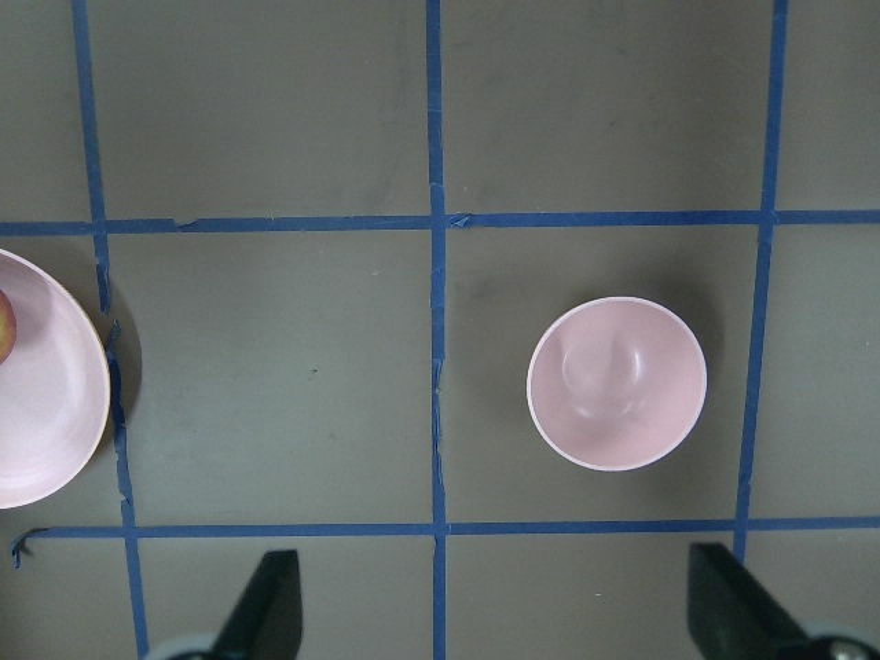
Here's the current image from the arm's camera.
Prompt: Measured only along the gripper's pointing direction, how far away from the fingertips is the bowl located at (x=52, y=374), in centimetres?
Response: 30.7

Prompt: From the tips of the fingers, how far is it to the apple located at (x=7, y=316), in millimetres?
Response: 423

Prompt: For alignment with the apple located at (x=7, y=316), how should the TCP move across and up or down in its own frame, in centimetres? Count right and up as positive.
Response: (-31.5, 3.9)

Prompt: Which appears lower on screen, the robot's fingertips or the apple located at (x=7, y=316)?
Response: the robot's fingertips

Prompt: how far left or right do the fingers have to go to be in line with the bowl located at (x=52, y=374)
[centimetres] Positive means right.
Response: -30.2

